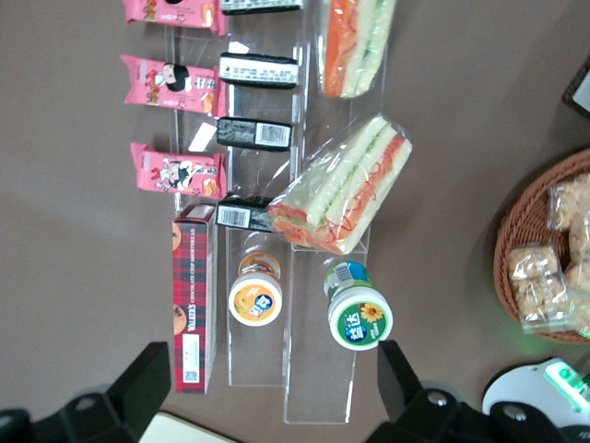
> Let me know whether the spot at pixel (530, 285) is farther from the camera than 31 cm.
Yes
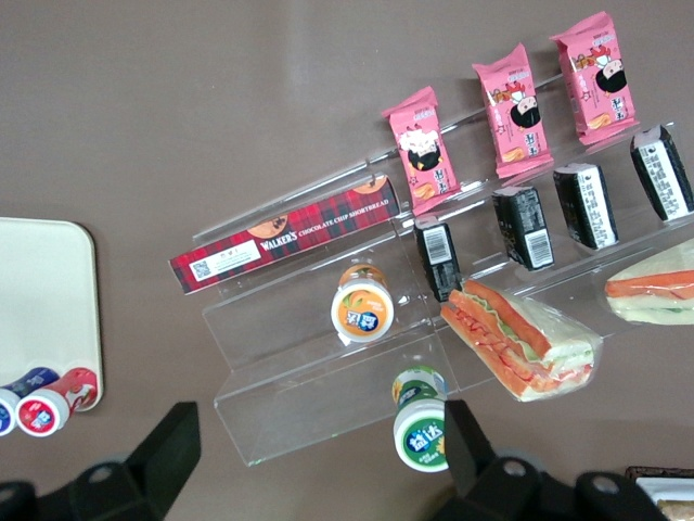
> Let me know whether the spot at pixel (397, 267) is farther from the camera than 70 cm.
No
